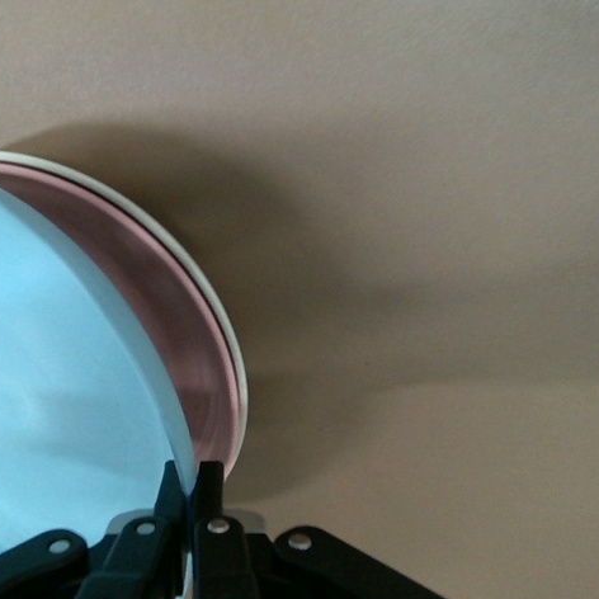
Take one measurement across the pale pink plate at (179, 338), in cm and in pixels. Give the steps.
Actual size ≈ 13.3 cm
Edges: (11, 152), (247, 418)
Size in pixels = √((247 - 11)² + (418 - 152)²) = 356 px
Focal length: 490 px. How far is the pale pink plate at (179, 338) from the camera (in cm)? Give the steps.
Depth = focal length · actual size / size in pixels = 490 · 13.3 / 356 = 18.3 cm
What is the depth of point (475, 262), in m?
0.18
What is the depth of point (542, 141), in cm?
15.6
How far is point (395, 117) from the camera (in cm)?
16.3
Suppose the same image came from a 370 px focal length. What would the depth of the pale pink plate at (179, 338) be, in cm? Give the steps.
Depth = focal length · actual size / size in pixels = 370 · 13.3 / 356 = 13.8 cm
